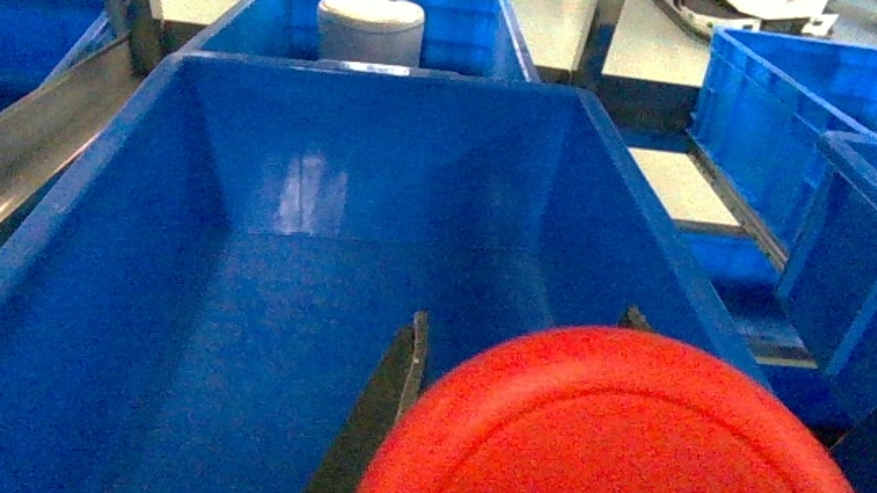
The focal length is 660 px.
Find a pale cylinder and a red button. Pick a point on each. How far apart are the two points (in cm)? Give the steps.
Pale cylinder: pixel (372, 26), depth ≈ 83.3 cm
Red button: pixel (608, 461), depth ≈ 7.3 cm
Offset in the image plane ≈ 28.2 cm
Depth offset = 83.3 - 7.3 = 76.0 cm
Distance = √(offset in the image plane² + depth offset²) = √(28.2² + 76.0²) = 81.1 cm
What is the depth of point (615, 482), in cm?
7.1
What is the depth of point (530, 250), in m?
0.63
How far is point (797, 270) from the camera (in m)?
0.61
